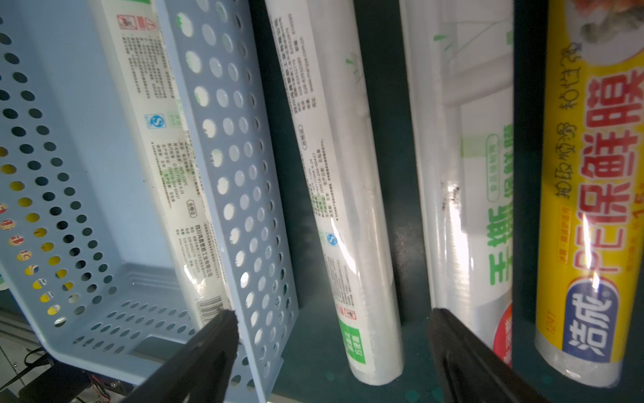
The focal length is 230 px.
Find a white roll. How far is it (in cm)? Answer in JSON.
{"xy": [314, 26], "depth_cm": 11.5}
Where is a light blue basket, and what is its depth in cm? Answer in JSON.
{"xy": [112, 298], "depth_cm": 26.9}
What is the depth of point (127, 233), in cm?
26.5
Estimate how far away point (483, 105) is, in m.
0.10
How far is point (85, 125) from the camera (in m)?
0.23
